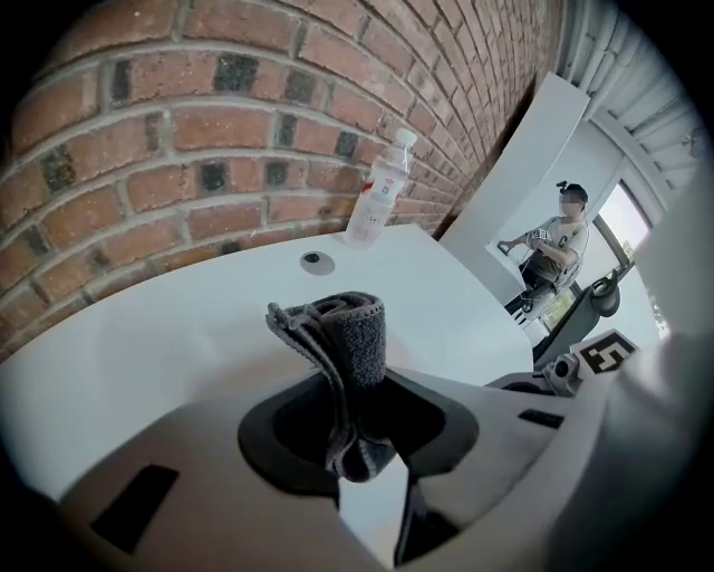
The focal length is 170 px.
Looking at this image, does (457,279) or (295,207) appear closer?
(295,207)

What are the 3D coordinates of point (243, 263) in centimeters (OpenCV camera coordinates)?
(-16.6, -3.4, 22.3)

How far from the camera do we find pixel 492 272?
2.836 feet

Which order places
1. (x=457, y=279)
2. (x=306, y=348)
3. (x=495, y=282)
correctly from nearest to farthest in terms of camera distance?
(x=306, y=348) < (x=457, y=279) < (x=495, y=282)

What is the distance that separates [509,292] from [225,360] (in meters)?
1.274

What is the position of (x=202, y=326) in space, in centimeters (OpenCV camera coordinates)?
(-17.3, 4.7, 14.9)

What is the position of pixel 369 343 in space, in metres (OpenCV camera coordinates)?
(0.007, 0.027, 0.076)

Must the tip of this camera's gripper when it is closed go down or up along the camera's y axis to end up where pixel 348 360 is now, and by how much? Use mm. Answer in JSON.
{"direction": "up", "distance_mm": 19}

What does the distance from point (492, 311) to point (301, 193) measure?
56.4 centimetres

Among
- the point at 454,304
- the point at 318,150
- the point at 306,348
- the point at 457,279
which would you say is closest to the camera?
the point at 306,348

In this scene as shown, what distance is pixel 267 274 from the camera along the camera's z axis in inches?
8.95

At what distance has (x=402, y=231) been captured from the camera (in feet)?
1.641

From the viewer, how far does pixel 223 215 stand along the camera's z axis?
0.187 metres

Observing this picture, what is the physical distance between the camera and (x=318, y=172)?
242mm

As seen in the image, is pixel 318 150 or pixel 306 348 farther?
pixel 318 150

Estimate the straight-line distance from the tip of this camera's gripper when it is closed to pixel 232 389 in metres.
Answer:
0.139

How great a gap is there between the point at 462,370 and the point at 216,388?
34.3 cm

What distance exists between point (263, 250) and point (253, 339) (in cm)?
14.8

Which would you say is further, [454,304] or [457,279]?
[457,279]

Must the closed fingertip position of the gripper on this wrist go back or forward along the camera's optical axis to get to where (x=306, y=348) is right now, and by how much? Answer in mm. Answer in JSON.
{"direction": "back", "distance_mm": 38}

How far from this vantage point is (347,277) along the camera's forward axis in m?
0.282

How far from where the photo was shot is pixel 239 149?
141 mm

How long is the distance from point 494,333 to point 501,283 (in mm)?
748

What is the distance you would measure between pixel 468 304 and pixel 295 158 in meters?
0.469

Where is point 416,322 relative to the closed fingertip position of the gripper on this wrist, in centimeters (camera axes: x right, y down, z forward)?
(9.6, 0.9, 16.5)

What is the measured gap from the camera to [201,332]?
145 mm

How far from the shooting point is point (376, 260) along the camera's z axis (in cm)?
34.5
